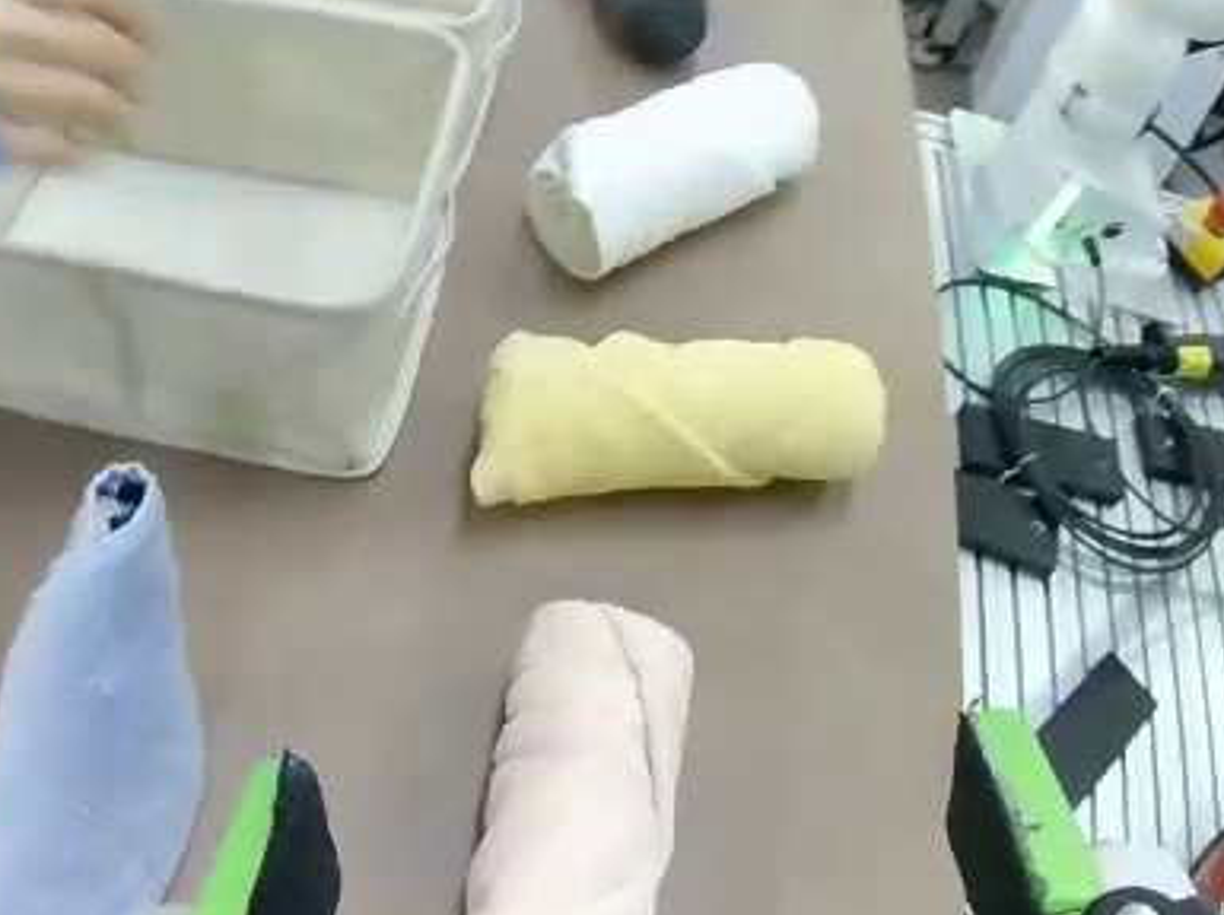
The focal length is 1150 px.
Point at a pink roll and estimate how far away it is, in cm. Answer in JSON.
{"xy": [573, 846], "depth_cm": 44.4}
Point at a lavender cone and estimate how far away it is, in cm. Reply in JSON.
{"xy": [74, 754], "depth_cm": 40.2}
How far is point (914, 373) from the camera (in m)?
0.716
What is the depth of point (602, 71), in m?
0.847
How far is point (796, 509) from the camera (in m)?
0.642
